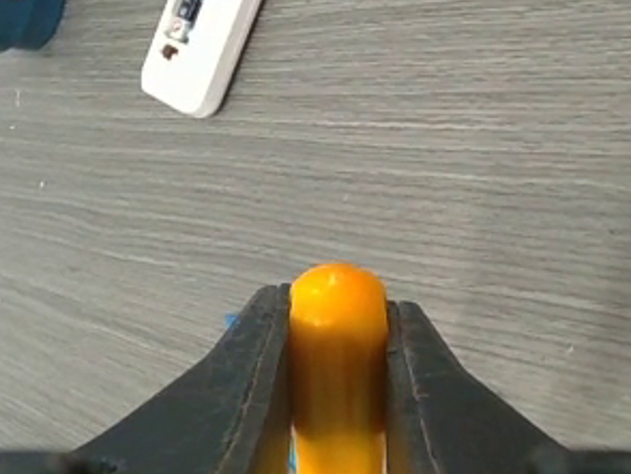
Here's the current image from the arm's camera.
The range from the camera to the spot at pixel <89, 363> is 0.411 m.
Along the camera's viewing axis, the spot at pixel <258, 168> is 0.346 m out.
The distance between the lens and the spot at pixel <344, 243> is 0.310 m.
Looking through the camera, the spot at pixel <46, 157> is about 0.464 m away.
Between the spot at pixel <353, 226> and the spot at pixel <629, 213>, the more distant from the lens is the spot at pixel <353, 226>.
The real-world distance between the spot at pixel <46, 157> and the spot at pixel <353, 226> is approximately 0.228 m.
